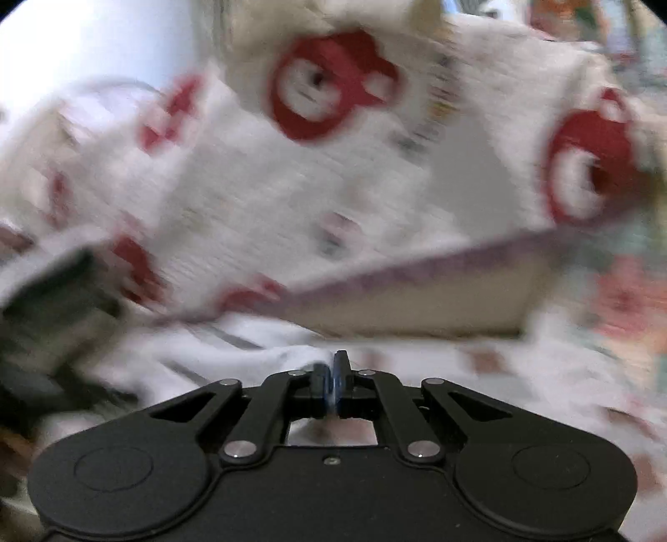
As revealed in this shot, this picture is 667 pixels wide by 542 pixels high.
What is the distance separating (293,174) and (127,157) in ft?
1.471

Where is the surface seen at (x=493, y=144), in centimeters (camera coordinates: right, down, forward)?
(24.9, -21.7, 38.8)

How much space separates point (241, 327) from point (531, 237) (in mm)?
577

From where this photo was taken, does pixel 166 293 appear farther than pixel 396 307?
Yes

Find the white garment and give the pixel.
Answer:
[288,355]

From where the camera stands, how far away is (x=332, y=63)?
1.368ft

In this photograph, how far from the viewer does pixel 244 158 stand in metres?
0.505

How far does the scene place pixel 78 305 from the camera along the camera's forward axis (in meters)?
0.498

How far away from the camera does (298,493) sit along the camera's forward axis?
0.149 ft

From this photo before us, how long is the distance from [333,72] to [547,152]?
36.3 cm

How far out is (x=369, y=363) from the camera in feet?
1.666

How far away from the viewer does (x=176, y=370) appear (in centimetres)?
53.7

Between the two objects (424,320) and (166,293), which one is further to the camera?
(166,293)

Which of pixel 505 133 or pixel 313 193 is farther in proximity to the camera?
pixel 313 193

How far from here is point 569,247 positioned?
397 mm

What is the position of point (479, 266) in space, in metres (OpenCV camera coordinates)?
(0.239, -0.033, 0.454)

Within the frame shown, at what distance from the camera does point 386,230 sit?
492 millimetres

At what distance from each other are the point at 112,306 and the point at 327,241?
1.788 feet
